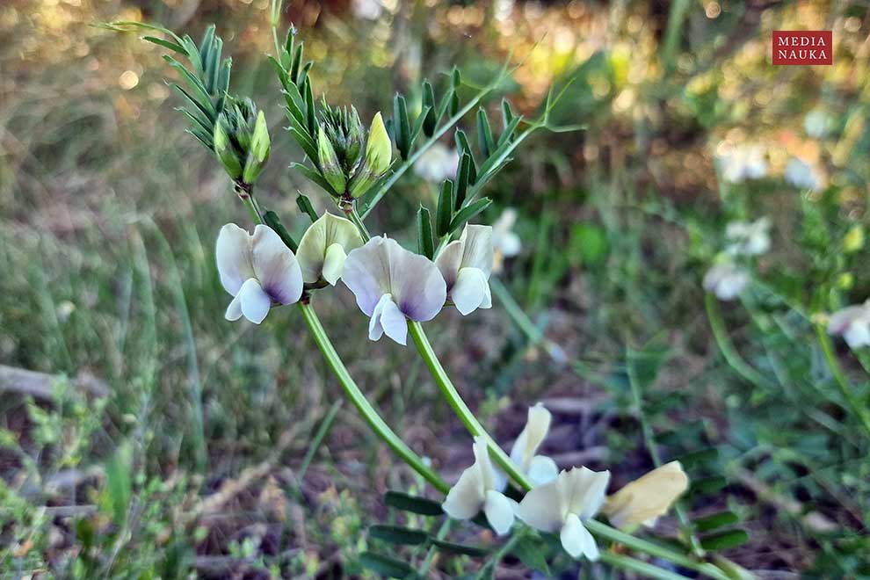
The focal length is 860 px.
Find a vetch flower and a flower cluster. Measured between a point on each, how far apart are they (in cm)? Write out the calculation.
Vetch flower: at (393, 286), depth ≈ 16.4 cm
Flower cluster: at (358, 269), depth ≈ 16.1 cm
Difference across the image ≈ 0.7 cm
Depth difference = 16.4 - 16.1 = 0.3 cm
Distance = √(difference across the image² + depth difference²) = √(0.7² + 0.3²) = 0.8 cm
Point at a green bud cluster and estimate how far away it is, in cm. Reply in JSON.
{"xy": [242, 141], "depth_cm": 15.7}
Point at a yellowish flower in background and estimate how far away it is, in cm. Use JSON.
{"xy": [647, 497], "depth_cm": 18.3}
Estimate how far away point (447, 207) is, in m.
0.17
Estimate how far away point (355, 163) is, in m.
0.16
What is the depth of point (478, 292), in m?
0.16
